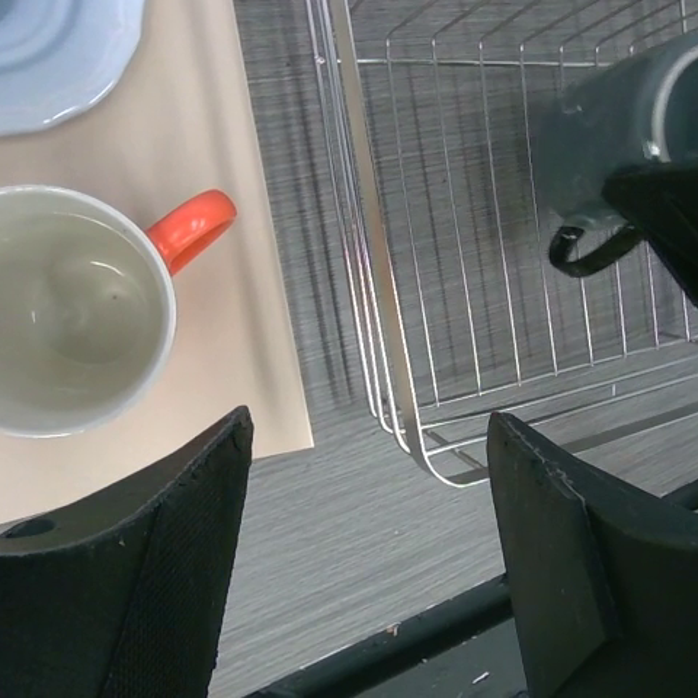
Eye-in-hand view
hey, quick one: if someone slid the pale plate at 10,66 over to the rack at 471,330, would it be getting closer to the camera or farther from it? Format: JSON
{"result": "farther"}

For the rack at 471,330 to end up at the orange handled mug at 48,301, does it shift right or left? Format: JSON
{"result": "left"}

Quick one: left or right to line the gripper up with the pale plate at 10,66? Format: JSON
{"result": "left"}

Does forward motion of 17 cm put the gripper's fingertips on the near side of the point level with the orange handled mug? Format: JSON
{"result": false}

